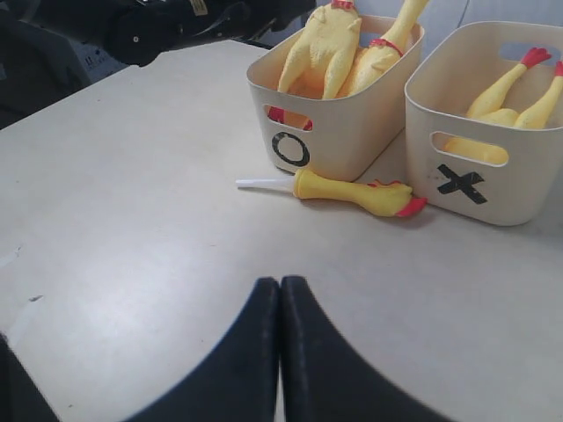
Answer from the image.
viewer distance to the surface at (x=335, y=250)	51.5 centimetres
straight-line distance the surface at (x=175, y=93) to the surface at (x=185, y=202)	34.3 centimetres
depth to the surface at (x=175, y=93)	87.8 centimetres
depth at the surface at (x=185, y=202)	62.1 centimetres
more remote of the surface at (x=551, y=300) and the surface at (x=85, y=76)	the surface at (x=85, y=76)
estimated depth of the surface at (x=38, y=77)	183.3 centimetres
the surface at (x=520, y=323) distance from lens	41.7 centimetres
